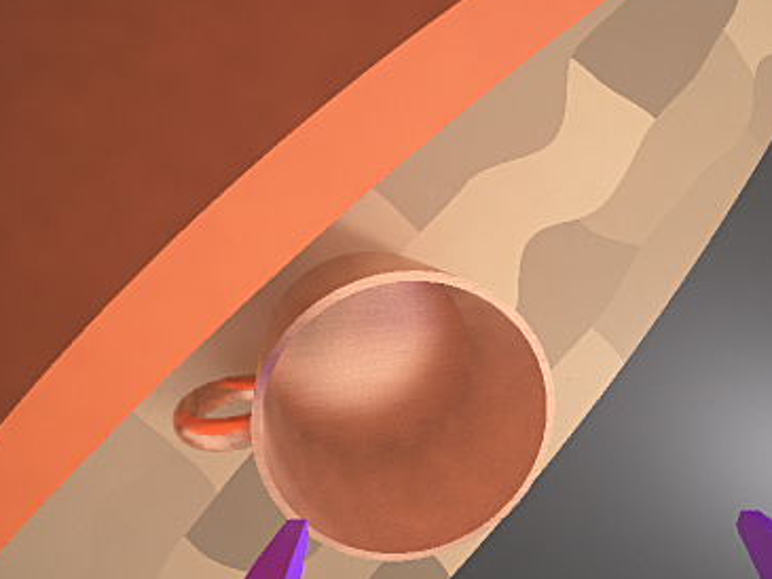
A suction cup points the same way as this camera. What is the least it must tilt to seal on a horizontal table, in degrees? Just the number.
13
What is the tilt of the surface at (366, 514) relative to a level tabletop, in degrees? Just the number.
90
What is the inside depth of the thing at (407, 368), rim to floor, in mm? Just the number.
72
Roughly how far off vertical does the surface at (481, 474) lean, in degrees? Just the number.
0
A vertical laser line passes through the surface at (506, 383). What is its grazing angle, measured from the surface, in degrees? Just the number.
0
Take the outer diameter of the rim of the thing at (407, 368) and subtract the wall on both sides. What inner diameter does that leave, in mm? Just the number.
81
